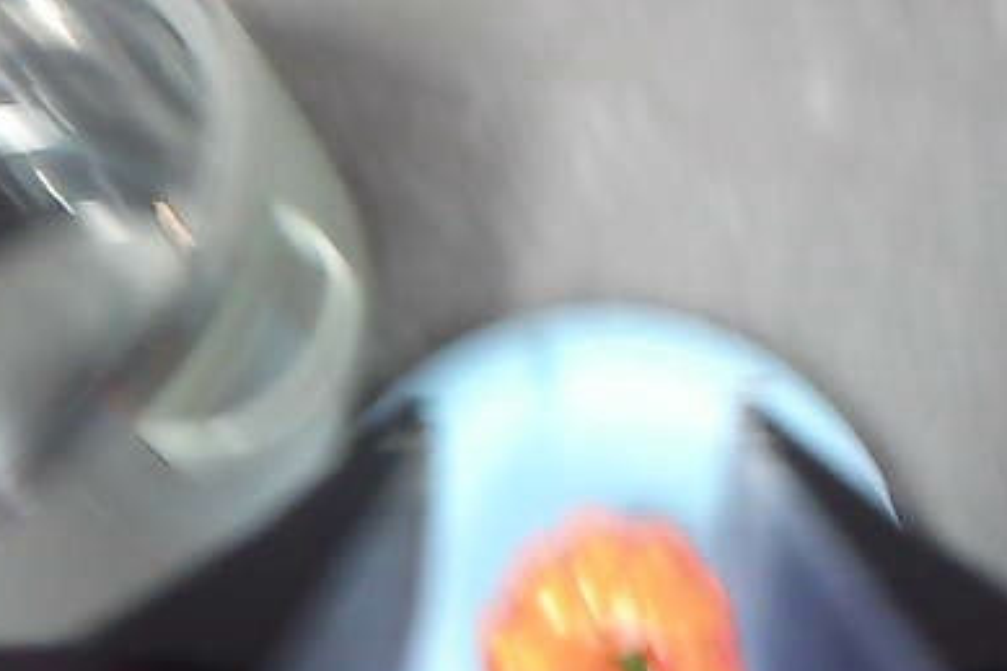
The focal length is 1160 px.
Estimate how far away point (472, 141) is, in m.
0.483
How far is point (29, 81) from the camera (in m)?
0.424
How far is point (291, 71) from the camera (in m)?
0.515
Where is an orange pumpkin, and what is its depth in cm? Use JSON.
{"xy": [612, 630], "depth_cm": 31.8}
